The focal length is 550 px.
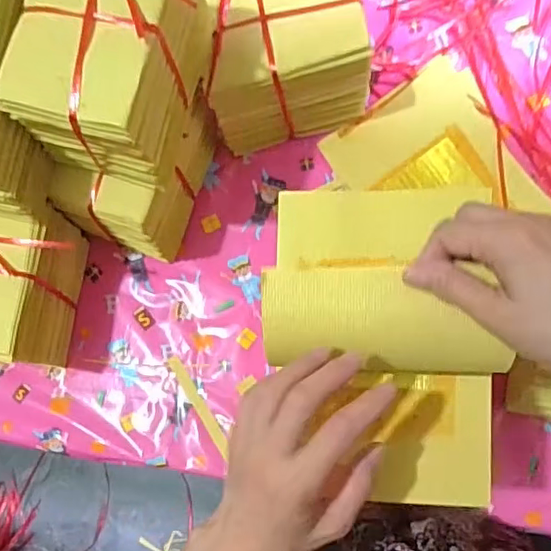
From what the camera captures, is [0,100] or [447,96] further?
[447,96]

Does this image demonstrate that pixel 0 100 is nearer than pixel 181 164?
Yes

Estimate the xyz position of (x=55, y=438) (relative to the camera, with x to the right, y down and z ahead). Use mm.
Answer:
(-268, 199, 637)

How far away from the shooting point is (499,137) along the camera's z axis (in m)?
0.650

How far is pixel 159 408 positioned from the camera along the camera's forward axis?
63.5 centimetres

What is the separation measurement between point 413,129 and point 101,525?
119.4 cm

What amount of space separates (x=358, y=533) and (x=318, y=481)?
0.541 ft

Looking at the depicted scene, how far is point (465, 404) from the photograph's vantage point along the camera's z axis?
39.9 cm

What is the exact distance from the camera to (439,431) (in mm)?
397

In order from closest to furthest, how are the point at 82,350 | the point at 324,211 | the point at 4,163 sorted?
the point at 324,211
the point at 4,163
the point at 82,350

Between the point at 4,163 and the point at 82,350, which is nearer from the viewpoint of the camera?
the point at 4,163

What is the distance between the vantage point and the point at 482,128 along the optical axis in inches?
25.69

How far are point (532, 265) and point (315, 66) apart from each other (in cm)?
34.6

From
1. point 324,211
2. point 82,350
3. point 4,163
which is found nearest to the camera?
point 324,211

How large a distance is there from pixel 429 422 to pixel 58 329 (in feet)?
1.403

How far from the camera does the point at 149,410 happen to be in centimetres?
63.5

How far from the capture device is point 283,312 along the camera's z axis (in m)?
0.361

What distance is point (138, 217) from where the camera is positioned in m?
0.559

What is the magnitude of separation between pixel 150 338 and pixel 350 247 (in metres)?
0.319

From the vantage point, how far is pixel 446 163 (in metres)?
0.659

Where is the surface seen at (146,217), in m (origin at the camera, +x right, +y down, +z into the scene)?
(-0.128, -0.053, 0.559)

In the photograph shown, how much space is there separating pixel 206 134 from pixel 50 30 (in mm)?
200

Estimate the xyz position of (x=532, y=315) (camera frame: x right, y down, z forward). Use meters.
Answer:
(0.134, 0.023, 0.293)
